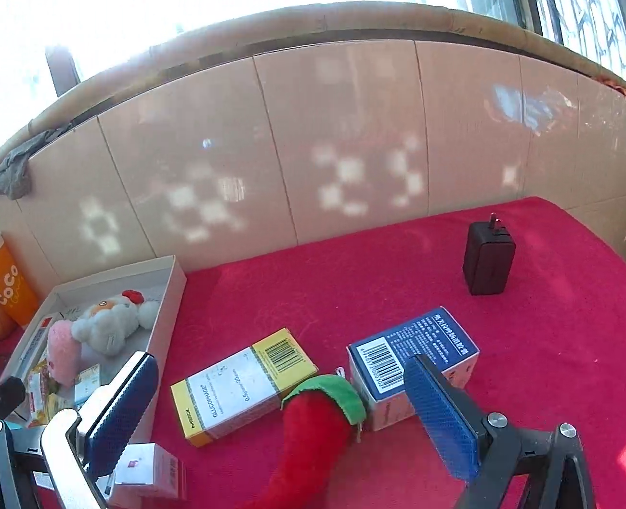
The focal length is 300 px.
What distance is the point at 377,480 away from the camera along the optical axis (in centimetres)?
15.4

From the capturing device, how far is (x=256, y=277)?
36.0 centimetres

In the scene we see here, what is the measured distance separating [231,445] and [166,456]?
0.05 m

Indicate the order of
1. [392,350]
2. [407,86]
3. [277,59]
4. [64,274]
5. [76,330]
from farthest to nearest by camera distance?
[64,274]
[407,86]
[277,59]
[76,330]
[392,350]

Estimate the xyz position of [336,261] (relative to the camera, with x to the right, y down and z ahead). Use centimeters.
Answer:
(2.8, 0.9, 36.1)

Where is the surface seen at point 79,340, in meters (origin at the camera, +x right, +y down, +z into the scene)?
(-0.245, 0.087, 0.233)

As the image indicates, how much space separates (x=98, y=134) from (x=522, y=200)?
63.2cm

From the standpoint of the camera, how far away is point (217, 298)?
1.109ft

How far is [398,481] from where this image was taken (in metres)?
0.15

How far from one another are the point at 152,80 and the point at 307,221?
279 millimetres

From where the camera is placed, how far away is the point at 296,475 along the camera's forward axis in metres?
0.14

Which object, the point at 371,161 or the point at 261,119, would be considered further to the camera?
the point at 371,161

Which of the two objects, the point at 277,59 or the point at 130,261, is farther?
the point at 130,261

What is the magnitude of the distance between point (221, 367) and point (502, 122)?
49.1 cm

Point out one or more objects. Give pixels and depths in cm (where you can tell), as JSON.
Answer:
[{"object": "black adapter", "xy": [489, 260], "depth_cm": 24.8}, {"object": "red plush chili", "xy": [308, 443], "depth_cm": 15.2}, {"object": "blue-white box", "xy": [410, 361]}, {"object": "yellow-white box", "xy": [241, 388], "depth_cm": 20.9}, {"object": "small white-pink box", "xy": [149, 475], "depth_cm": 12.6}]

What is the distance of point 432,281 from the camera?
11.98 inches

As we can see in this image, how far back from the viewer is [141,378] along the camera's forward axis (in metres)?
0.08

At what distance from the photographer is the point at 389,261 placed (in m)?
0.34
